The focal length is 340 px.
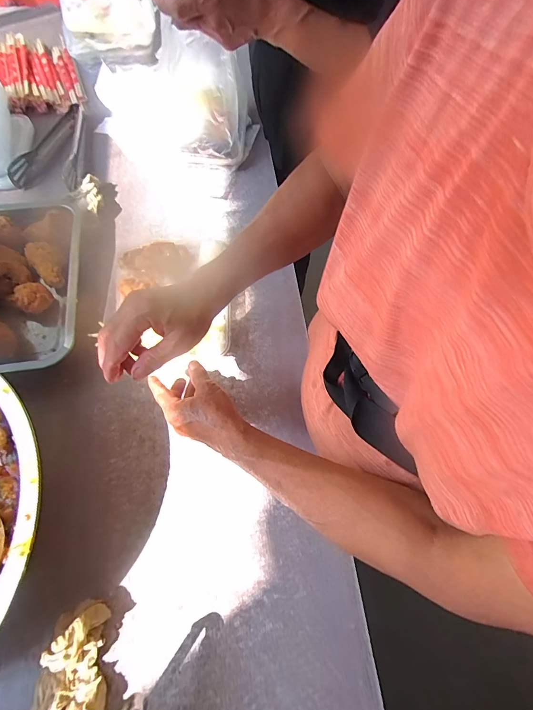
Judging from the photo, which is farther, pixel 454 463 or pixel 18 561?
pixel 18 561

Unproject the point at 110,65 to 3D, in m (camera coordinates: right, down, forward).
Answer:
(-0.350, -0.648, 0.726)

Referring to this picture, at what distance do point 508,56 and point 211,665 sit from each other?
0.54 meters

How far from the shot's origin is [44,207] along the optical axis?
0.55 meters

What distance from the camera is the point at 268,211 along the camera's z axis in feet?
1.15

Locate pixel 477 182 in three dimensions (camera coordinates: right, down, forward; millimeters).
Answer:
(101, -83, 159)

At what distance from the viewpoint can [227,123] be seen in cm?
56.3

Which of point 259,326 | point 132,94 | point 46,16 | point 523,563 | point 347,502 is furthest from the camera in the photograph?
point 46,16

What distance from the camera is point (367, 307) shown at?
24.9 cm

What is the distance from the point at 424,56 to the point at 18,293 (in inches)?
21.46

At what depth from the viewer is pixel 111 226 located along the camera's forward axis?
590 mm

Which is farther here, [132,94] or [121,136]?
[132,94]

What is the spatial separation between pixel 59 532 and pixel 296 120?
2.500 ft

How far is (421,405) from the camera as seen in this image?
21.2 cm

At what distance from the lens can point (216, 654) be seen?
0.37 meters

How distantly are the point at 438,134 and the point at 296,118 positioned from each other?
55.3cm

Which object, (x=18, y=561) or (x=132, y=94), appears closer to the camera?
(x=18, y=561)

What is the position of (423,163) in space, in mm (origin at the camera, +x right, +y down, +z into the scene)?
(92, -112, 194)

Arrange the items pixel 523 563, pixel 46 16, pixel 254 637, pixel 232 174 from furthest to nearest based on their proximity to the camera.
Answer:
pixel 46 16, pixel 232 174, pixel 254 637, pixel 523 563

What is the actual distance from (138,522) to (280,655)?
0.21 m

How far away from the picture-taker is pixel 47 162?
63.1 cm

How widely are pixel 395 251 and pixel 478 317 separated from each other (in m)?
0.07

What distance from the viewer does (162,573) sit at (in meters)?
0.73
